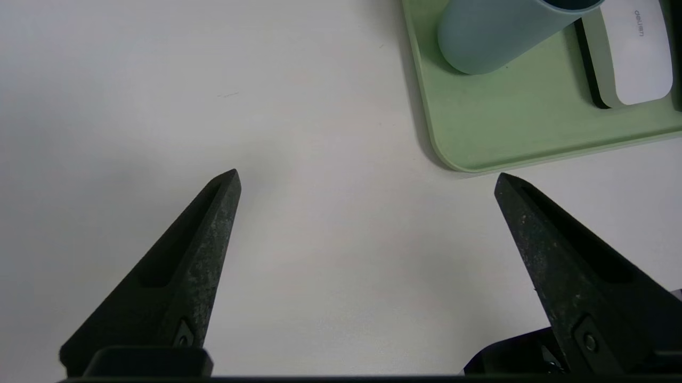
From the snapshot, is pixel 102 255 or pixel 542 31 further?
pixel 102 255

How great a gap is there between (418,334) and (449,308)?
3.4 cm

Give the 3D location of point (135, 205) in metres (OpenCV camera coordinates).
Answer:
(-0.148, 0.008, 0.246)

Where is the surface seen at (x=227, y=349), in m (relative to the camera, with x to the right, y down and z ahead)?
(-0.083, 0.114, 0.249)

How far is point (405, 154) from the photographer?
0.282m

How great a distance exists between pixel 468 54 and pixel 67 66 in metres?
0.294

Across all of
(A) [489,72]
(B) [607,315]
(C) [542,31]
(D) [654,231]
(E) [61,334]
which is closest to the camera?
(B) [607,315]

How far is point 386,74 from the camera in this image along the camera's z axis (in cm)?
28.4

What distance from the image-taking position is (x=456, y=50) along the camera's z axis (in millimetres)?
264

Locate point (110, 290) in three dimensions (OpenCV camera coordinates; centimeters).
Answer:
(-16.3, 6.8, 24.1)

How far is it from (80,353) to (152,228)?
20.6 centimetres

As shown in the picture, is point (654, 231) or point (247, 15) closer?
point (247, 15)

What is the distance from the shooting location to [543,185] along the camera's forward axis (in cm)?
30.1

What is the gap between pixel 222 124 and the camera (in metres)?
0.260

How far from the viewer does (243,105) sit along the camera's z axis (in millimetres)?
264

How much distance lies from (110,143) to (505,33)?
0.283 m

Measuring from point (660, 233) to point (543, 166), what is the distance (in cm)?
13.3

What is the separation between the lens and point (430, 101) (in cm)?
28.5

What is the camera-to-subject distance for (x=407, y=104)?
0.936ft

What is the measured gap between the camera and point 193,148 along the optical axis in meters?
0.255

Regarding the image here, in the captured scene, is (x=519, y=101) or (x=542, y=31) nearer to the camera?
(x=542, y=31)

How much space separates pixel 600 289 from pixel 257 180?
224 mm

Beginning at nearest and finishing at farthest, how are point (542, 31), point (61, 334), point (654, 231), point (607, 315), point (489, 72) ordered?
point (607, 315) < point (542, 31) < point (61, 334) < point (489, 72) < point (654, 231)
